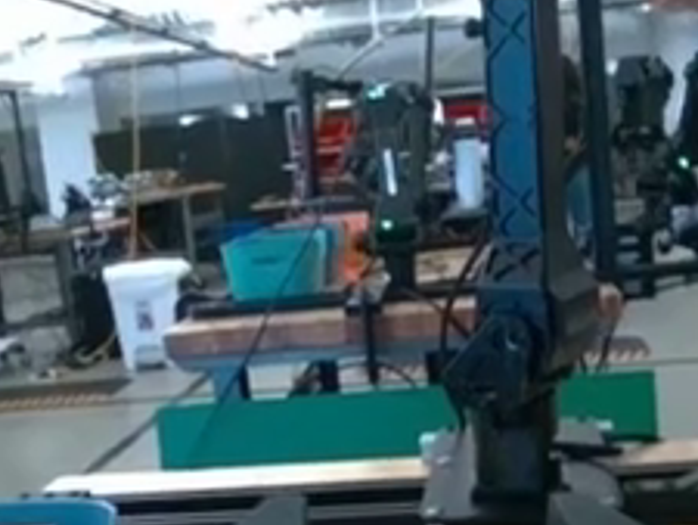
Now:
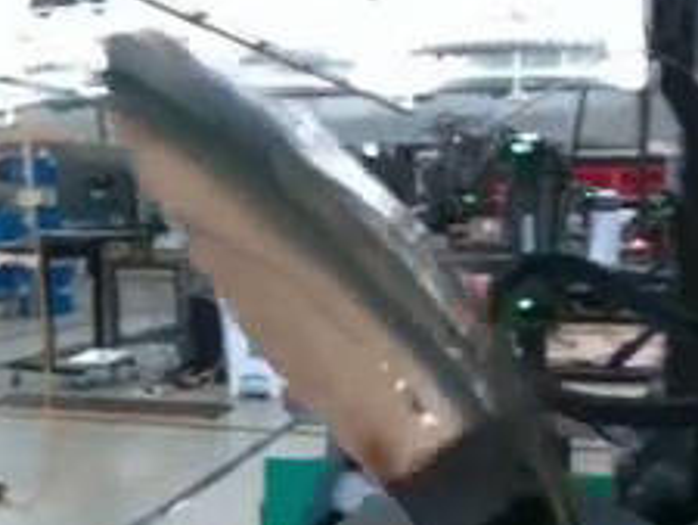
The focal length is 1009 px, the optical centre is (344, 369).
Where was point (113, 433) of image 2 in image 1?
[11, 421]
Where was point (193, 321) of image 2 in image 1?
[80, 301]
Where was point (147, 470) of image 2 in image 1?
[50, 452]
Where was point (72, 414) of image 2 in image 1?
out of view
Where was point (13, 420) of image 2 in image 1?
out of view
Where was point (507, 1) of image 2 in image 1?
out of view
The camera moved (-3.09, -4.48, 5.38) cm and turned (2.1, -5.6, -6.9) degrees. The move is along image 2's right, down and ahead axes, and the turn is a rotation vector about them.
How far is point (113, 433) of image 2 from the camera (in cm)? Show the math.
Same point in image 1: (11, 421)
Lens distortion: small
Corrected for the turn = (11, 421) rotated by (-2.1, 5.6, 6.9) degrees = (111, 423)
Parallax in y = 423 - 433 = -10 px
Pixels from centre = 423 - 369 = 54 px
Depth = (focal length * move down - pixels from centre * move ahead) / parallax = (1009 * (-4.48) - 54 * 5.38) / (-10) = (-4520.32 - 290.52) / (-10) = -4810.84 / (-10) = 481.1 cm
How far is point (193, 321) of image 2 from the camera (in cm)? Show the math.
Same point in image 1: (80, 301)
Lens distortion: small
Corrected for the turn = (80, 301) rotated by (-2.1, 5.6, 6.9) degrees = (191, 314)
Parallax in y = 314 - 321 = -7 px, too small to triangulate
Estimated depth ~ 573.5 cm
